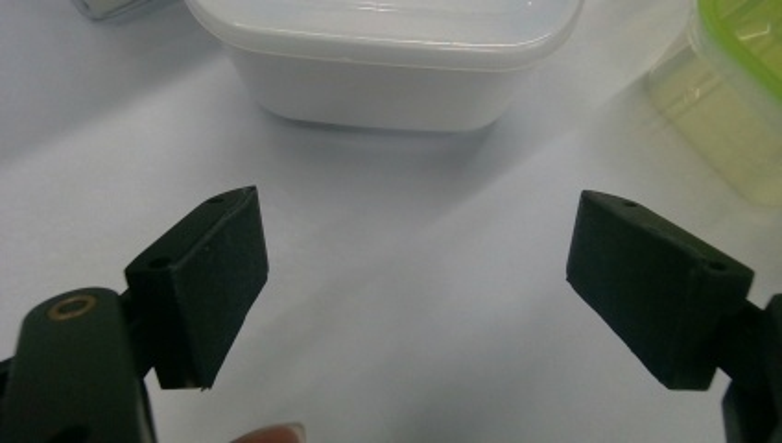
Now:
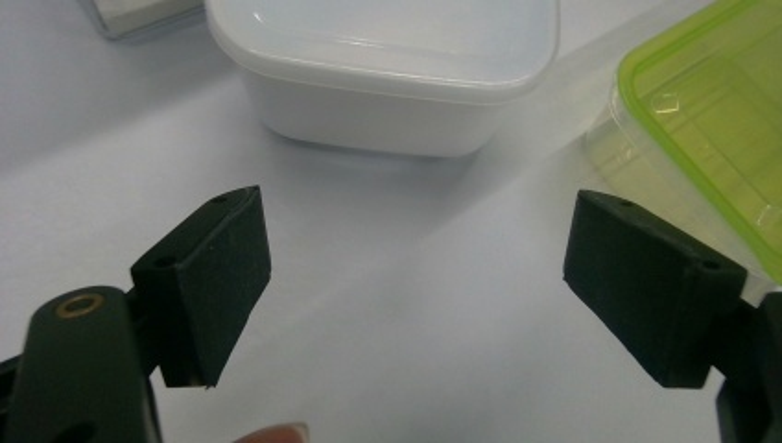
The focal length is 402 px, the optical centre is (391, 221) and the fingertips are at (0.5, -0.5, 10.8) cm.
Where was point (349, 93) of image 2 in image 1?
[347, 66]
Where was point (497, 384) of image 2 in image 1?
[508, 373]
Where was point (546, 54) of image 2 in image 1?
[571, 5]
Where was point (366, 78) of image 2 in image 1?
[363, 47]
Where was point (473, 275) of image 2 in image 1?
[487, 260]
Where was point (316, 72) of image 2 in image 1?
[307, 44]
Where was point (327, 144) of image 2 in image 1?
[330, 124]
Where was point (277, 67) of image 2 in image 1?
[263, 40]
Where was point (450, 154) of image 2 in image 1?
[464, 128]
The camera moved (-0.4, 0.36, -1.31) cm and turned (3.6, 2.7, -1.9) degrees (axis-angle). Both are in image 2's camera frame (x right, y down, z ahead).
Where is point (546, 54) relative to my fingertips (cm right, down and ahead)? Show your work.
Match in image 1: (571, 5)
Lens distortion: small
With the camera's turn undone = (571, 5) rotated by (-3.6, -2.7, 1.9) degrees = (550, 46)
Shift in y = 46 - 54 = -8 px, too small to triangulate
Depth ≈ 13.9 cm
Right of the camera = (x - centre x) * depth / focal length = (546 - 391) * 13.9 / 402 = 5.4 cm
Down from the camera = (y - centre y) * depth / focal length = (54 - 221) * 13.9 / 402 = -5.8 cm
From the fingertips = (right, down, depth) - fingertips = (5.4, -5.8, 13.9) - (0.5, -0.5, 10.8) = (4.9, -5.3, 3.1) cm
Would the fingertips close on that exact spot? no
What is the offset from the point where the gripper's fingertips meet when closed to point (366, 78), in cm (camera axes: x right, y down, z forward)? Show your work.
Match in image 1: (363, 47)
Lens distortion: small
With the camera's turn undone = (363, 47) rotated by (-3.6, -2.7, 1.9) degrees = (350, 74)
Shift in x = 350 - 366 = -16 px
Pixels from centre = 350 - 391 = -41 px
Depth = (focal length * move right - pixels from centre * move ahead) / shift = (402 * (-0.4) - (-41) * (-1.31)) / (-16) = (-160.8 - 53.71) / (-16) = -214.51 / (-16) = 13.4 cm
Right of the camera = (x - centre x) * depth / focal length = (366 - 391) * 13.4 / 402 = -0.8 cm
Down from the camera = (y - centre y) * depth / focal length = (78 - 221) * 13.4 / 402 = -4.8 cm
From the fingertips = (right, down, depth) - fingertips = (-0.8, -4.8, 13.4) - (0.5, -0.5, 10.8) = (-1.3, -4.3, 2.6) cm
Would the fingertips close on that exact spot? no
